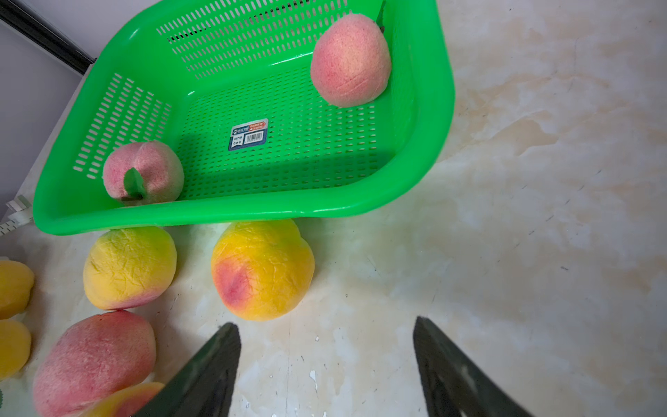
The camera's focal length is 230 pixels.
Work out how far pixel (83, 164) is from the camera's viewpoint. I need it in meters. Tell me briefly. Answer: Maybe 0.260 m.
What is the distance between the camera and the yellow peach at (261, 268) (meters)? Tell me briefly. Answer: Estimated at 0.159 m.
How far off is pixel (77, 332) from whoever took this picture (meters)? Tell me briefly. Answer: Somewhere near 0.196 m.
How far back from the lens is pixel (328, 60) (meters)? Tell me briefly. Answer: 0.205 m from the camera.
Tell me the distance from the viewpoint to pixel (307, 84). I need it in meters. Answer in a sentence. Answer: I'd say 0.295 m.
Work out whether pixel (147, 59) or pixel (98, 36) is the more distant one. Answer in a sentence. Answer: That's pixel (98, 36).
